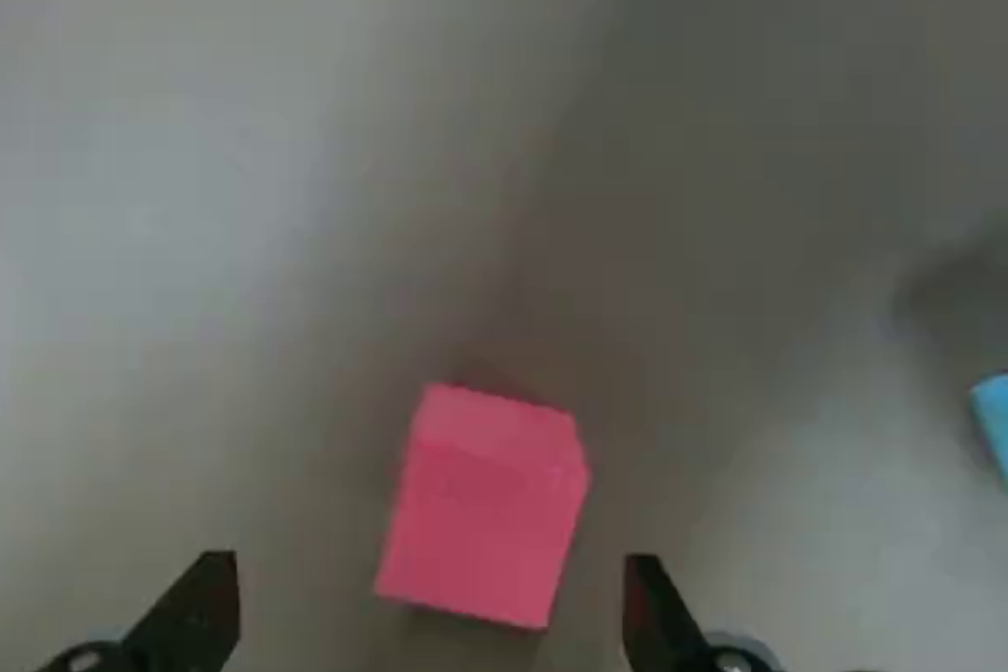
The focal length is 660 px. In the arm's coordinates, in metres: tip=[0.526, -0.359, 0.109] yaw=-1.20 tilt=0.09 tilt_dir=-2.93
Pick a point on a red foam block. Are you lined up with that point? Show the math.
Red foam block: pixel (494, 478)
Spot straight below the gripper: (448, 479)
Gap right in the image ~ 0.014 m
Gap up in the image ~ 0.001 m
Image right, in the arm's axes = (cos(yaw), sin(yaw)) = (cos(-1.20), sin(-1.20)) = (0.362, -0.932)
Image up, in the arm's axes = (-sin(yaw), cos(yaw)) = (0.932, 0.362)
Move = gap right * image right + gap up * image up = 0.014 * (0.362, -0.932) + 0.001 * (0.932, 0.362) = (0.006, -0.013) m
Target = tip + move = (0.526, -0.359) + (0.006, -0.013) = (0.532, -0.372) m
Length of the move = sqrt(0.006**2 + (-0.013)**2) = 0.014 m
Lined up (within 0.02 m)? 0.014 < 0.02, so yes
